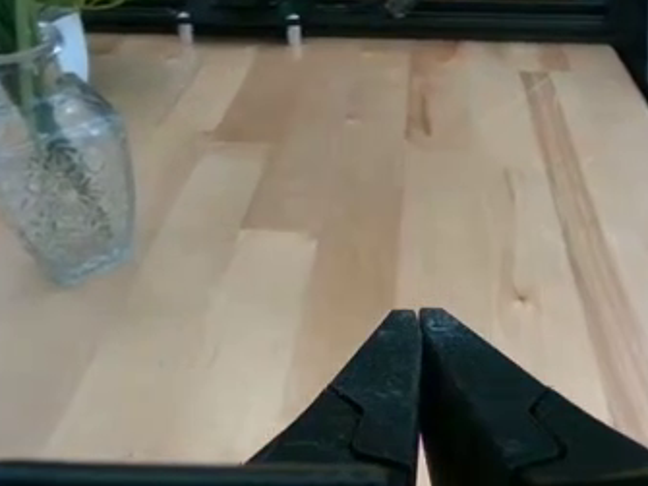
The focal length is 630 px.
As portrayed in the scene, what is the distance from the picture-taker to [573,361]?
11.38 inches

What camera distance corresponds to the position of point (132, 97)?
20.48 inches

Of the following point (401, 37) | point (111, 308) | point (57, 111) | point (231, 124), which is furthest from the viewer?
point (401, 37)

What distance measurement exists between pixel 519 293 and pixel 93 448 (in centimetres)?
21.5

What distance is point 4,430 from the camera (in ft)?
0.886

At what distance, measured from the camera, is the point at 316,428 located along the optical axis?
0.065m

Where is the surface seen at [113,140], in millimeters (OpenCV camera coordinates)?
(-102, -50, 305)

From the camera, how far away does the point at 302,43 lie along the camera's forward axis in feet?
1.972

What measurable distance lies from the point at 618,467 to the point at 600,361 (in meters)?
0.255

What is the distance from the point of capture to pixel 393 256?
35.1cm

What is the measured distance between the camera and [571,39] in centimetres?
58.4

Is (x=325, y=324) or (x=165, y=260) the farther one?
(x=165, y=260)

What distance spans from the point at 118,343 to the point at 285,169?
171mm

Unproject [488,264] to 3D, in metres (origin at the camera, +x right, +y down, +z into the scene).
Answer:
(0.091, 0.012, 0.344)

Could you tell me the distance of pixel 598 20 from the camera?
0.581 m

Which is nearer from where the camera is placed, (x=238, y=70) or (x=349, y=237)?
(x=349, y=237)

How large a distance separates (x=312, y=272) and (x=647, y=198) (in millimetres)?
219
